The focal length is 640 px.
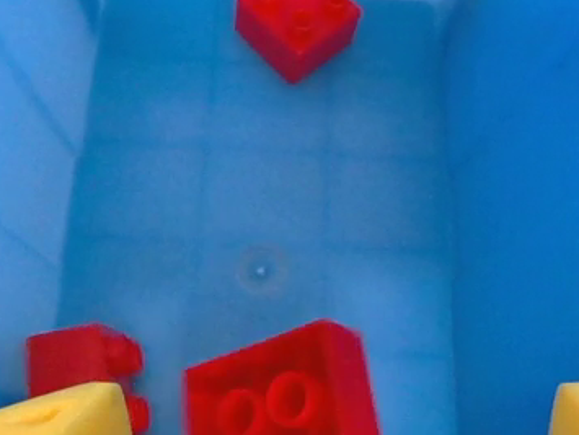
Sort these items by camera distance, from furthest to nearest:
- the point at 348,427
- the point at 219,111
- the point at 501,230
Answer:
the point at 219,111, the point at 501,230, the point at 348,427

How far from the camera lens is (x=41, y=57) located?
180mm

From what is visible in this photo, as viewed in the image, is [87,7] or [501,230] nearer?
[501,230]

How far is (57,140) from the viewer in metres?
0.20

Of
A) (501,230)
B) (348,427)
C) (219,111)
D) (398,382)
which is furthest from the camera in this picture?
(219,111)

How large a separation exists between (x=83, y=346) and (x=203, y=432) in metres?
0.04

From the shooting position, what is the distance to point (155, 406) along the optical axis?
19.6 centimetres

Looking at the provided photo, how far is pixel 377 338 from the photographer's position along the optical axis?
205 mm

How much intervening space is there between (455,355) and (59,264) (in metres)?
0.13

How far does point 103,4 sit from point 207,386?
0.473 feet

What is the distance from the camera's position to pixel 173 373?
0.651 feet

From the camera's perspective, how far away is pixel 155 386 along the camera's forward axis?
0.20 m

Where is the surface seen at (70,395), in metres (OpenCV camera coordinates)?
(-0.029, 0.024, 0.089)

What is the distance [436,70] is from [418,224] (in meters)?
0.06

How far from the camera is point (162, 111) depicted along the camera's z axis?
0.22 m

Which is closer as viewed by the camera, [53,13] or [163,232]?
[53,13]

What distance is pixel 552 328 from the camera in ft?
0.46

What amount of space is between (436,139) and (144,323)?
0.12 metres

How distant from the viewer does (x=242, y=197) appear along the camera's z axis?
21.6cm

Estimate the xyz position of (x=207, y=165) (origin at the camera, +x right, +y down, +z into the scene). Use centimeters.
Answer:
(-2.7, -1.8, 21.9)

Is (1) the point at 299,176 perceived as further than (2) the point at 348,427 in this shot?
Yes

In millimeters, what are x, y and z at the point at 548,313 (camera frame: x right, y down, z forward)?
(59, 22, 142)

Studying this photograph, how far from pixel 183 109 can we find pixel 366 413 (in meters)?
0.12
